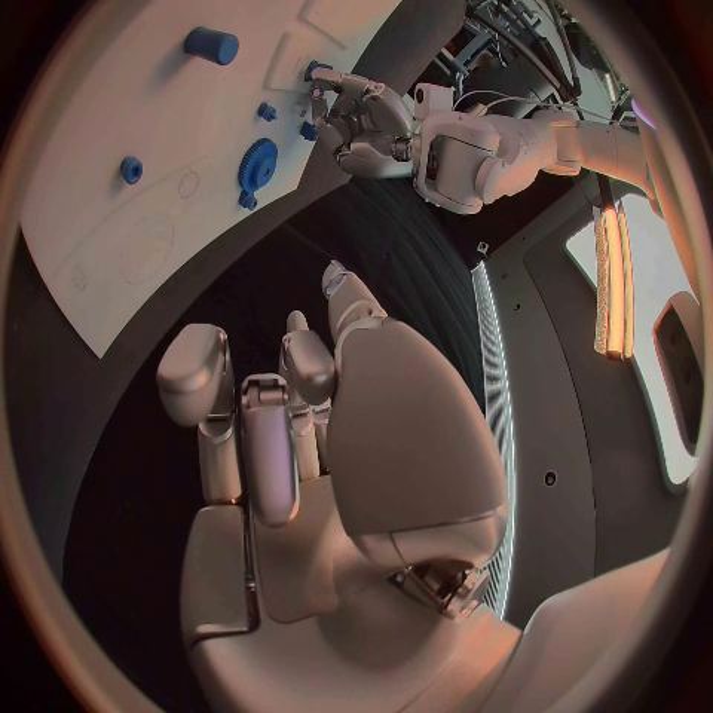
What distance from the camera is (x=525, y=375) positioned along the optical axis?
4.123ft

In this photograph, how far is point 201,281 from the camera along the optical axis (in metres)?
0.249

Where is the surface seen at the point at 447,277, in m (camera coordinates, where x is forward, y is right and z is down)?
(1.795, 0.962, -0.629)

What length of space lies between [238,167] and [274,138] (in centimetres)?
5.9

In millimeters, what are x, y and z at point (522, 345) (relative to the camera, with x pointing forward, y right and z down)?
(1401, 1529, -76)

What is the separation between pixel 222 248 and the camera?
0.254m

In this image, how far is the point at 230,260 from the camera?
0.301 meters

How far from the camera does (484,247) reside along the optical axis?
2.494m

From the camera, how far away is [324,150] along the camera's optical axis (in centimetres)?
32.9

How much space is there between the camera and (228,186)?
0.174 metres

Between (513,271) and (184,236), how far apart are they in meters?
2.910

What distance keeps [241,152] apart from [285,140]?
0.083m

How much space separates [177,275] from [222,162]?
123 millimetres

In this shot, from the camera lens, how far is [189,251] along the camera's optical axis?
0.178 meters

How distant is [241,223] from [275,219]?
11.7 cm

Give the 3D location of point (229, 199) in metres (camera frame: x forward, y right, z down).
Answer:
(0.192, -0.151, -0.155)

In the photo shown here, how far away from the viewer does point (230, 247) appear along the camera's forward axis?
0.275 m
